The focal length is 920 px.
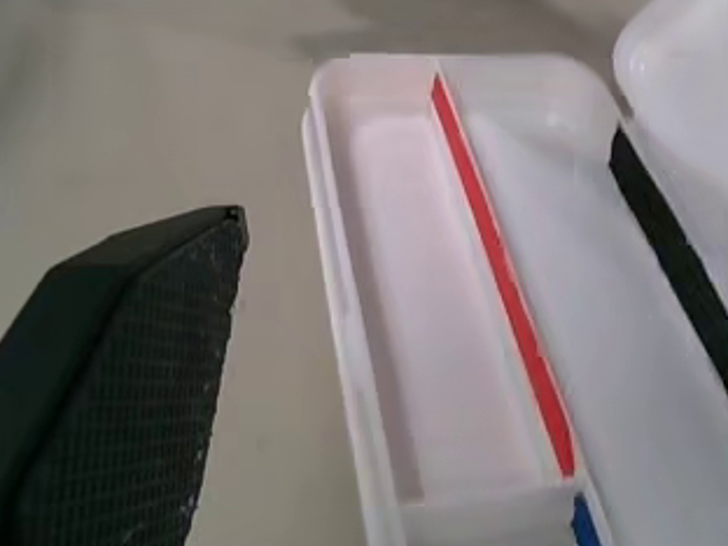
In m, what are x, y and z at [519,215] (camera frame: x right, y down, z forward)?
(0.044, -0.016, 0.260)

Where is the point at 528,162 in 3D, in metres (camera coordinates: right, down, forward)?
(0.050, -0.034, 0.278)

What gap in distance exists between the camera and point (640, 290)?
0.242 meters

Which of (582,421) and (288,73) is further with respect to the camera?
(288,73)

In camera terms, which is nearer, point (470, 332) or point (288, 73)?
point (470, 332)

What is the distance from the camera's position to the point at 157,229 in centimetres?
9.2

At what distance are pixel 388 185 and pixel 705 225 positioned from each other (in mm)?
91

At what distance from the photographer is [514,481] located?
0.656ft

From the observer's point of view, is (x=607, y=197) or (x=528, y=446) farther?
(x=607, y=197)

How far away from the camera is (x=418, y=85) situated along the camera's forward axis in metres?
0.288

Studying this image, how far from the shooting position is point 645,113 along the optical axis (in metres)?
0.273

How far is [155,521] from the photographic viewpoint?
0.080m

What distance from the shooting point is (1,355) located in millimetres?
71

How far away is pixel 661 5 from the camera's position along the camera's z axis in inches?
10.77

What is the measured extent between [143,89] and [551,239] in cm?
13.4

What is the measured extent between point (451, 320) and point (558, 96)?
10.2cm

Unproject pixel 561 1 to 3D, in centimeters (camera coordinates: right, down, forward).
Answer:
(7.8, -10.8, 35.2)

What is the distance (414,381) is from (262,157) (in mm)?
89

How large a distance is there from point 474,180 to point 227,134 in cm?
7.5

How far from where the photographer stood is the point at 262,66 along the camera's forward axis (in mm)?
305

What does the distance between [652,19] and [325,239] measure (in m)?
0.127
